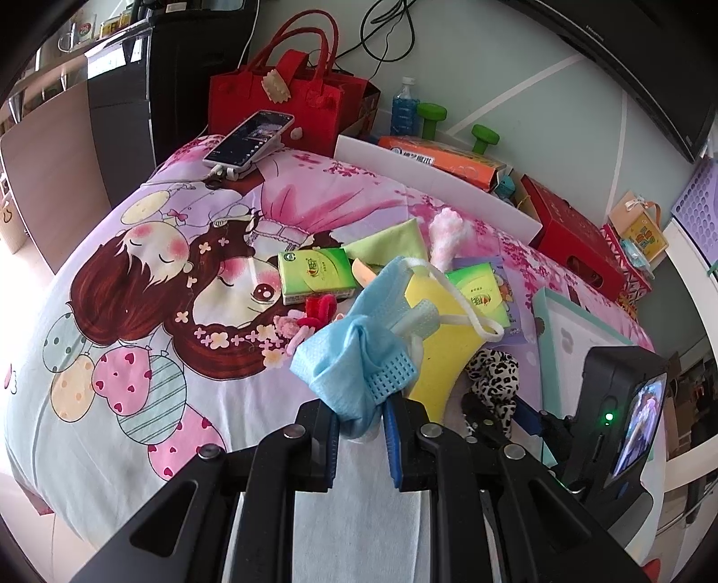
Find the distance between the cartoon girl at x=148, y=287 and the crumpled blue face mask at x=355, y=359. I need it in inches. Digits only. 8.9
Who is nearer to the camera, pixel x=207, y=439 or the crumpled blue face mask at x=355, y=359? crumpled blue face mask at x=355, y=359
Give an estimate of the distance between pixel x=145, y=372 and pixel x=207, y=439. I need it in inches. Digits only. 3.0
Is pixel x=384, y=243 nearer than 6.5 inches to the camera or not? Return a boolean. false
